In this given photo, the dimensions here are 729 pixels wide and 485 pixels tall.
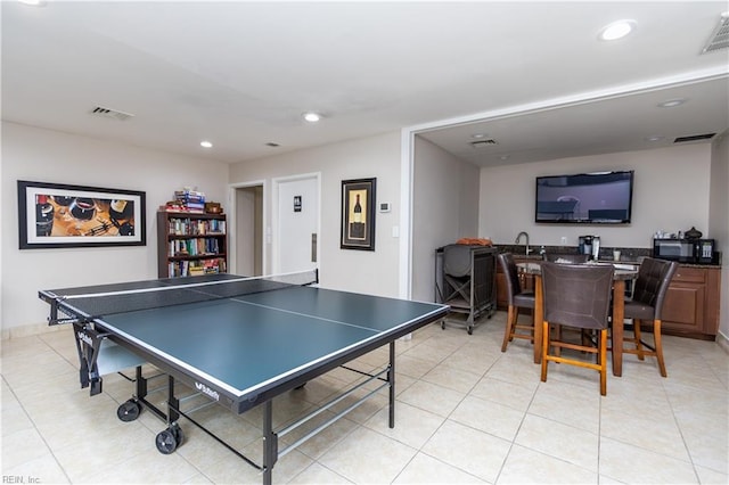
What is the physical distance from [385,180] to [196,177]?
10.6ft

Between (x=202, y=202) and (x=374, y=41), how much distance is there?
4099mm

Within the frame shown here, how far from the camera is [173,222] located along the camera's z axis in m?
4.93

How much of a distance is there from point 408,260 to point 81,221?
4.01 m

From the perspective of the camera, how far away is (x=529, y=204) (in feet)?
17.7

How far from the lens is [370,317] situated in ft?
6.21

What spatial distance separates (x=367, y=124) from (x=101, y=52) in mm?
2266

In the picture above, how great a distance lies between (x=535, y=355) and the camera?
10.5 feet

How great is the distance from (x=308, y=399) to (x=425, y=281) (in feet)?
7.32

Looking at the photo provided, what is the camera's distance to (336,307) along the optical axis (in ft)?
6.90

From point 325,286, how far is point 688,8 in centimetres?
397

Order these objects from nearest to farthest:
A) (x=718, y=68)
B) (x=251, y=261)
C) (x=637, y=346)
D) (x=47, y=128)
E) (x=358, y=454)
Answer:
(x=358, y=454) < (x=718, y=68) < (x=637, y=346) < (x=47, y=128) < (x=251, y=261)

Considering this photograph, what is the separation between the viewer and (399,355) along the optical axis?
334 centimetres

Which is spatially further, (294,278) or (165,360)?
(294,278)

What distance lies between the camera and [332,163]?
4477 mm

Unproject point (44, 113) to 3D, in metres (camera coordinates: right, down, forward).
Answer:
(-3.17, -1.28, 3.42)

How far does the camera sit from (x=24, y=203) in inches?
150

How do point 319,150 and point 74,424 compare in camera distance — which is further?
point 319,150

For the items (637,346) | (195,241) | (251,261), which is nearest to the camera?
(637,346)

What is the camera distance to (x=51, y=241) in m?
4.00

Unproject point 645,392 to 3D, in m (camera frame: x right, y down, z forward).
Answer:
(2.10, 1.12, 2.58)

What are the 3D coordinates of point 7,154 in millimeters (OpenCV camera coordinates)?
(-3858, -954, 3725)
